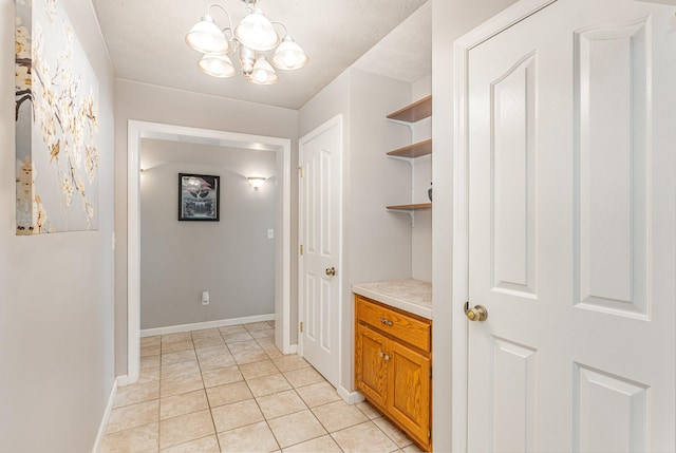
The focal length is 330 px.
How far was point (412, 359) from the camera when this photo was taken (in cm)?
188

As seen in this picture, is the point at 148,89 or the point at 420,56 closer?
the point at 420,56

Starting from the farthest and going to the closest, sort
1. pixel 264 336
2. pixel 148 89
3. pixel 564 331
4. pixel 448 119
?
pixel 264 336 → pixel 148 89 → pixel 448 119 → pixel 564 331

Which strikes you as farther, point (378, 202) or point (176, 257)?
point (176, 257)

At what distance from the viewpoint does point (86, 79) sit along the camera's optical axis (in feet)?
5.12

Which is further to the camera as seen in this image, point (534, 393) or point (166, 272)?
point (166, 272)

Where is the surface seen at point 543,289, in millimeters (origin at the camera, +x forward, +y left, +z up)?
(1168, -720, -222)

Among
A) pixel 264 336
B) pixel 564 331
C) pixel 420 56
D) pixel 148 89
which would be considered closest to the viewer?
pixel 564 331

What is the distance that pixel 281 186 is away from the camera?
3361mm

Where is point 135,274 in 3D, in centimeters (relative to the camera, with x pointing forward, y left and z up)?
(272, 165, -39)

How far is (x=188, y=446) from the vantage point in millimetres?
1928

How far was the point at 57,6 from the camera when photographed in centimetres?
113

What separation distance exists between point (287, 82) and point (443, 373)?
2381mm

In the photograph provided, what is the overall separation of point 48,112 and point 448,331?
172 centimetres

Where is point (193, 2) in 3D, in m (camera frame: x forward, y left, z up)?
(1.76, 0.76, 1.18)

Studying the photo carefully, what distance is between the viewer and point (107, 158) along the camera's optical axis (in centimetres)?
224

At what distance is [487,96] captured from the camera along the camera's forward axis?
136 cm

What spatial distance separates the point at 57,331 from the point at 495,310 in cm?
165

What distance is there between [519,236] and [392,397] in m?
1.33

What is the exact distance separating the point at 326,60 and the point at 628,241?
6.82ft

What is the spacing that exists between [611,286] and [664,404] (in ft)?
1.06

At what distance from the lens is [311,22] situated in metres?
1.94

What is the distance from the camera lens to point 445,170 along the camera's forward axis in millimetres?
1555
